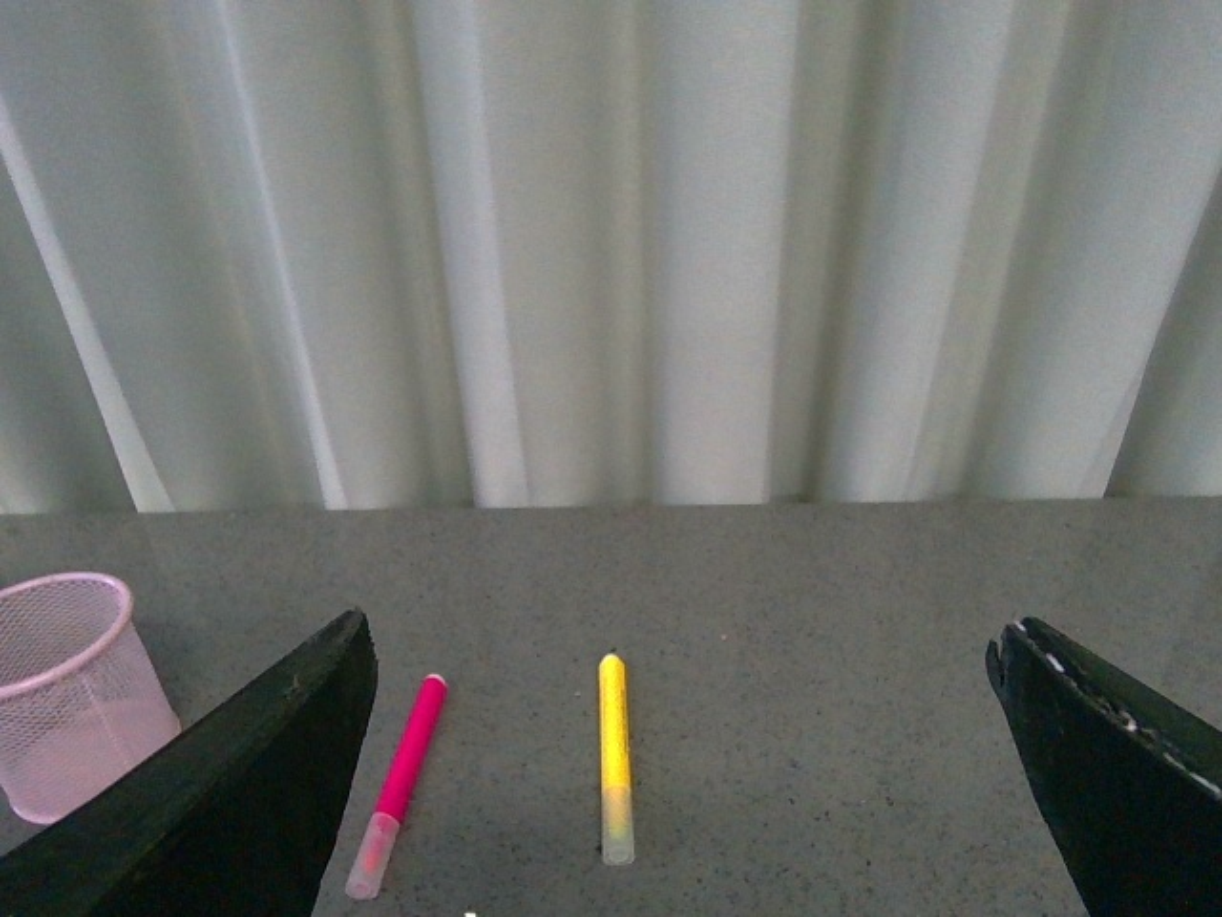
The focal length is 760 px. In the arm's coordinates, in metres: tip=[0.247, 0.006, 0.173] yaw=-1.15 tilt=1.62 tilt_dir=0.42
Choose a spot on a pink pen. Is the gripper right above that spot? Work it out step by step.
Pink pen: pixel (363, 887)
Where the gripper would land: below the picture
Gap right in the picture: about -0.130 m
Gap up in the picture: about 0.143 m
Picture right, in the arm's axes = (cos(yaw), sin(yaw)) = (cos(-1.15), sin(-1.15)) = (0.408, -0.913)
Picture up, in the arm's axes = (-sin(yaw), cos(yaw)) = (0.913, 0.408)
Move = gap right * picture right + gap up * picture up = -0.130 * (0.408, -0.913) + 0.143 * (0.913, 0.408) = (0.078, 0.177) m
Target = tip + move = (0.247, 0.006) + (0.078, 0.177) = (0.325, 0.183) m
Distance to move = sqrt(0.078^2 + 0.177^2) = 0.193 m
Lined up (within 0.02 m)? 0.193 >= 0.02, so no
